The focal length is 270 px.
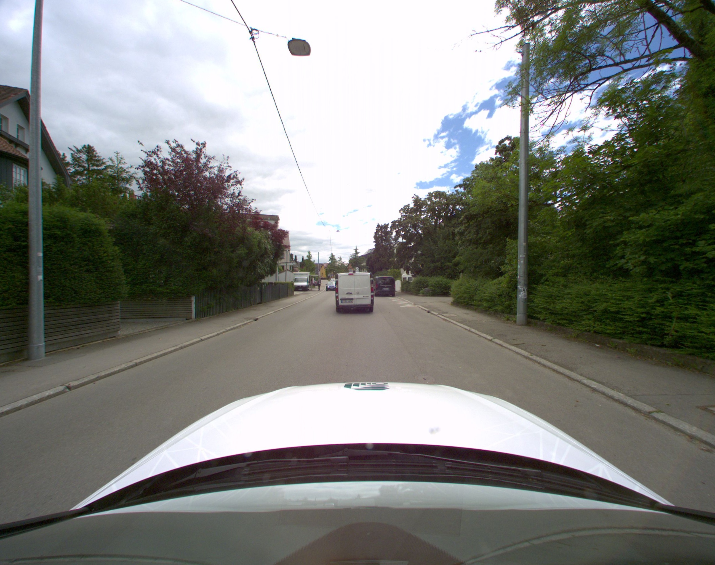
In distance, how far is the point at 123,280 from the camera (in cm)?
722

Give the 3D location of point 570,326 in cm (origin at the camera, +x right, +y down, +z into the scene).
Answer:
(567, 122, 730)

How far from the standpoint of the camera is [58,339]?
577 cm

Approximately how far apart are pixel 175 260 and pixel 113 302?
10.8 feet

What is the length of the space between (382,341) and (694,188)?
264 inches

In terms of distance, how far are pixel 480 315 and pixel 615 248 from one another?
544 cm

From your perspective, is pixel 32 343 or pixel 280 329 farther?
pixel 280 329

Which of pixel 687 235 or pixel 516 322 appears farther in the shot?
pixel 516 322

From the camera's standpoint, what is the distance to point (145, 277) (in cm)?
988

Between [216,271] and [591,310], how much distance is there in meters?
12.9

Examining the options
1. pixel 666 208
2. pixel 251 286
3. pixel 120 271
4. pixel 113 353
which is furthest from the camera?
pixel 251 286

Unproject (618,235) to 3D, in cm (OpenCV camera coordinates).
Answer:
(564, -99, 588)

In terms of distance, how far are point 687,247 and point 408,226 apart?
22811mm

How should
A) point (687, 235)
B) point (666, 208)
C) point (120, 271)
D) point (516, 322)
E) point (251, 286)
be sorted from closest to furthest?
point (687, 235), point (666, 208), point (120, 271), point (516, 322), point (251, 286)

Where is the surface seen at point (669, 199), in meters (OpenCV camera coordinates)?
(6.53, -1.71, 5.69)

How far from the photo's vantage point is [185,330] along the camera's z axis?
833 centimetres

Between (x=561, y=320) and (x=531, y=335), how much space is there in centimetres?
107

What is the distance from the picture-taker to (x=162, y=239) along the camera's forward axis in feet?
31.2

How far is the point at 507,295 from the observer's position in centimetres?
1045

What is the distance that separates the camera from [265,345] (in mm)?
6506

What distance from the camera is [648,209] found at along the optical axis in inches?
225

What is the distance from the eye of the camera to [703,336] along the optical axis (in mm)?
4294

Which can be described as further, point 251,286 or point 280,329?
point 251,286
